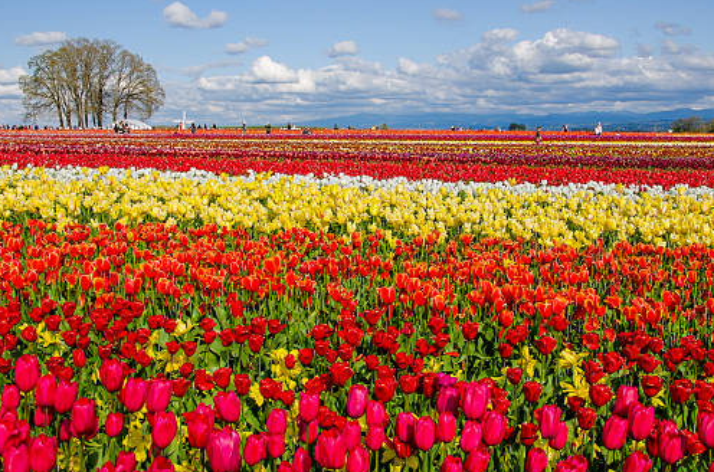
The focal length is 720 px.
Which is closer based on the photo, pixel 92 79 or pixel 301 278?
pixel 301 278

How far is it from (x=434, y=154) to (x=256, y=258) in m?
18.1

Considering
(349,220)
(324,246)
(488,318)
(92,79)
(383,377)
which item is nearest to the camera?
(383,377)

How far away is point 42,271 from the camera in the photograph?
4.81 metres

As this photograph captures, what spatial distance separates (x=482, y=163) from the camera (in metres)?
19.4

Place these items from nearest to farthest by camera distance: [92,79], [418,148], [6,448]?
1. [6,448]
2. [418,148]
3. [92,79]

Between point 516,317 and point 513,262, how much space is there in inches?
55.2

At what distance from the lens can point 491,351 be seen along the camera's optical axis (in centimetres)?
422

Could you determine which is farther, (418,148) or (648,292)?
(418,148)

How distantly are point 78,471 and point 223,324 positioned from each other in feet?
6.65

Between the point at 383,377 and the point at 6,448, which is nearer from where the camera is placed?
the point at 6,448

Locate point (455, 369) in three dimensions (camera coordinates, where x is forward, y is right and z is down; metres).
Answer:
(3.82, 0.52, 0.71)

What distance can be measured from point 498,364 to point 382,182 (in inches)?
351

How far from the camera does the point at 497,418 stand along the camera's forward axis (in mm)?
2184

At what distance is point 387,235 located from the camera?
21.4 feet

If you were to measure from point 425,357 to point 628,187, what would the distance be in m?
11.2

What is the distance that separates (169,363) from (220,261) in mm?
1973

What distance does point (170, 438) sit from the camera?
6.86 ft

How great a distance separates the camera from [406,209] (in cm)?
882

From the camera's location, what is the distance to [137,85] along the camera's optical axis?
234 feet

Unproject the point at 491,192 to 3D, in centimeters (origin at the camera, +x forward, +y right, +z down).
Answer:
(1056, 199, -65)

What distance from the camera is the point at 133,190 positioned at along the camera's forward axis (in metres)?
10.6

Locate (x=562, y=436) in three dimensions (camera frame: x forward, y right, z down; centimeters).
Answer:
(222, 64, 62)
